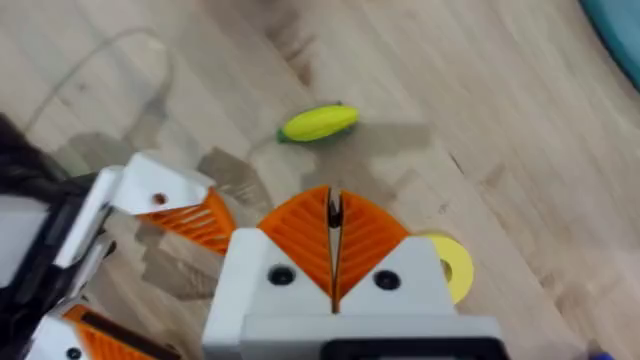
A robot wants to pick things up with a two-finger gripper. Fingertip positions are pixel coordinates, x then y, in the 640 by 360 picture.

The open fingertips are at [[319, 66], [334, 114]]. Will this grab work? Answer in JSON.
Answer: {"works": false, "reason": "finger_hits_object"}

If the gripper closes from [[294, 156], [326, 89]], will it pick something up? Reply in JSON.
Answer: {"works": true}

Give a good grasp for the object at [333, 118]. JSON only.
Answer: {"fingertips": [[309, 101], [322, 146]]}

